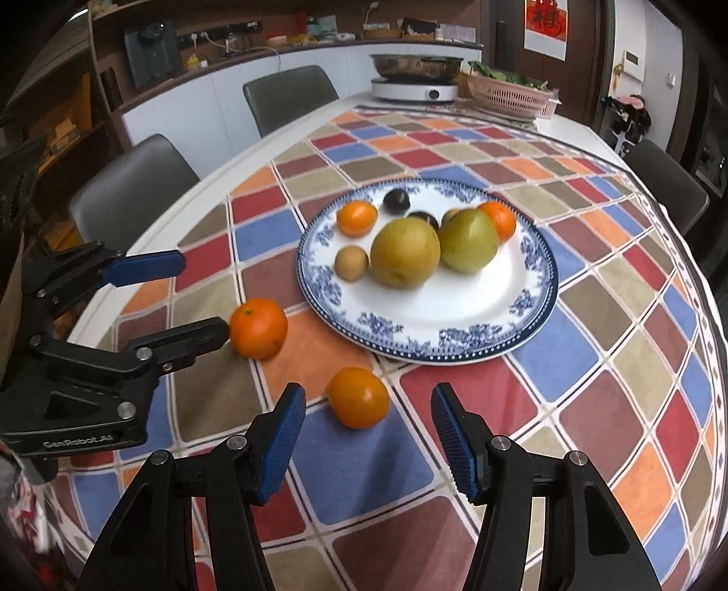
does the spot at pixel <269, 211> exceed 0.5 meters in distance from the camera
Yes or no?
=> no
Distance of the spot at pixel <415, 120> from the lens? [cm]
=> The spot at pixel <415, 120> sits about 47.1 centimeters away.
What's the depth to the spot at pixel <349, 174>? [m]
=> About 0.326 meters.
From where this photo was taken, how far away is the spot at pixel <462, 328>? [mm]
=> 175 millimeters, roughly.
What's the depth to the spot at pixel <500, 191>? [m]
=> Looks like 0.288 meters.
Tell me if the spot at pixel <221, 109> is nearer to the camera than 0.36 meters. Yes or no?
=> no
